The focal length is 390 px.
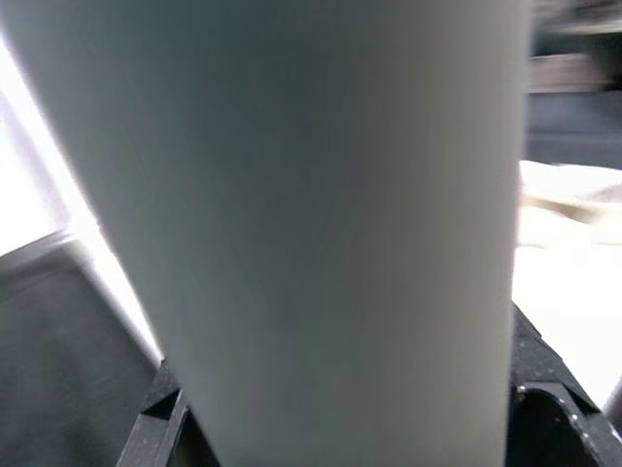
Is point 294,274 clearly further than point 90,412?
No

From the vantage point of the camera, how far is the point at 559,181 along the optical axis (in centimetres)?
33.8

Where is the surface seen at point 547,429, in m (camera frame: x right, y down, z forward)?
(0.037, 0.032, 0.062)

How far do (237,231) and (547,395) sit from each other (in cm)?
5.3

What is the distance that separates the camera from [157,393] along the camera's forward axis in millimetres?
66

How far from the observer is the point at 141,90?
0.124 ft

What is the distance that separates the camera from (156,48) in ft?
0.116

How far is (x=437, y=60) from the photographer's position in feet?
0.121

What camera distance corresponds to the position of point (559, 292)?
0.267m

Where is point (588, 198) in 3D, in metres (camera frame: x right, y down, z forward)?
(0.217, -0.020, 0.312)

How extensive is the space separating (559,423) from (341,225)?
0.050m

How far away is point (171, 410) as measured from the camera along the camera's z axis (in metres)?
0.065

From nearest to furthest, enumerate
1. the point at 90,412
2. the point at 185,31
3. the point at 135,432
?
the point at 185,31, the point at 135,432, the point at 90,412

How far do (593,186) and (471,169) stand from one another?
35.5cm

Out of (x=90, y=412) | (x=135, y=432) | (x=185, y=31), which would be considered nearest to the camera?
(x=185, y=31)

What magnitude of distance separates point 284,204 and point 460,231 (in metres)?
0.020

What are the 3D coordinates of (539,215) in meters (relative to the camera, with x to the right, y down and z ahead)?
(0.181, -0.008, 0.315)

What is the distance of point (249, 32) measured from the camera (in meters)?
0.035

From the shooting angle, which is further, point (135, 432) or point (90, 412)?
point (90, 412)

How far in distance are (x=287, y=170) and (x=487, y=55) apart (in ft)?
0.072

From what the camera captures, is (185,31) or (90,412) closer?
(185,31)

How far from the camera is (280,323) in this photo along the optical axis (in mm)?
48
